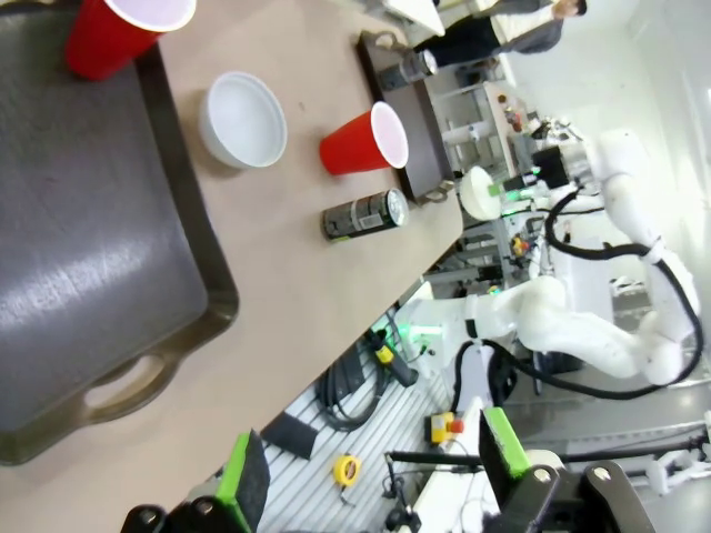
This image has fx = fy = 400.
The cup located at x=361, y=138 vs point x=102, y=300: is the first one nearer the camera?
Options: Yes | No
No

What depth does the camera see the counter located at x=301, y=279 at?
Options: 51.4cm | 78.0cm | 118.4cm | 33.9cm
51.4cm

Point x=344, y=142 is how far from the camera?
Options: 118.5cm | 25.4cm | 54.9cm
54.9cm

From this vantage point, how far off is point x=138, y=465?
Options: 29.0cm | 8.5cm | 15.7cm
29.0cm

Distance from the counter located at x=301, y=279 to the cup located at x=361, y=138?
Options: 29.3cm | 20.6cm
20.6cm

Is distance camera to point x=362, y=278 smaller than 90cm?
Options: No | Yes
Yes

